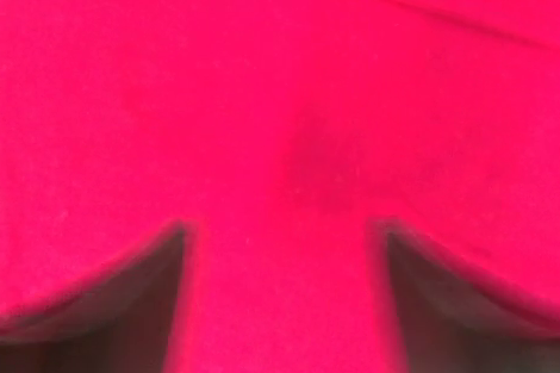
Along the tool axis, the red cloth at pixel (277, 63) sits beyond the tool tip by 10cm.
